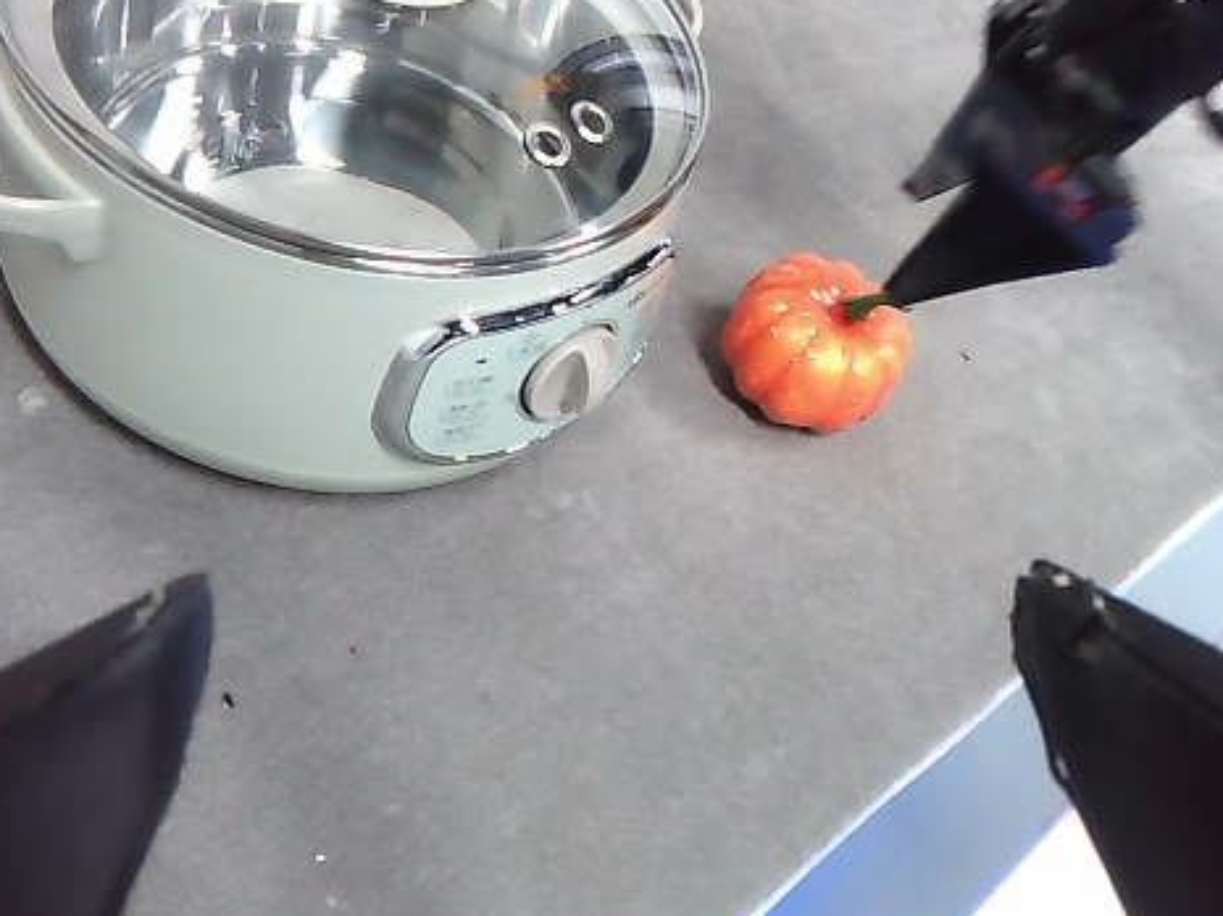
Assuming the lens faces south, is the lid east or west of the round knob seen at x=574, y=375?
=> east
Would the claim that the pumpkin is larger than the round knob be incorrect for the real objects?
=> no
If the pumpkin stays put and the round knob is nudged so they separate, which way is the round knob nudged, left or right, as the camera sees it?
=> left
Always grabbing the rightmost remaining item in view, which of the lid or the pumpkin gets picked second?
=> the lid
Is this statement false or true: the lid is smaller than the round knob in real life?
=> false
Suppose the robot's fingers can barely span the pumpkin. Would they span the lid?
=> no
